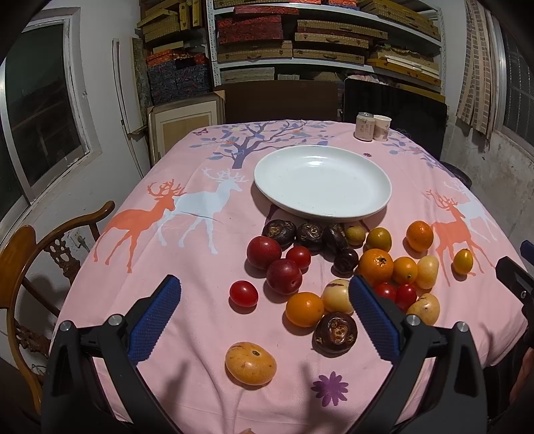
What sign is the pink cloth at [184, 373]'s horizontal offset from centre if rightward counts as positive, negative or positive?
Negative.
If a person has spotted the tomato at [243, 294], is looking rightward in the picture the right advice for finding the small orange at [420, 234]?
Yes.
Is it false that the pink cloth at [184, 373] sits right of the photo's centre?
Yes.
Which way does the small orange at [420, 234] slide in the picture if it's pulled toward the tomato at [243, 294], left or right?
Left.
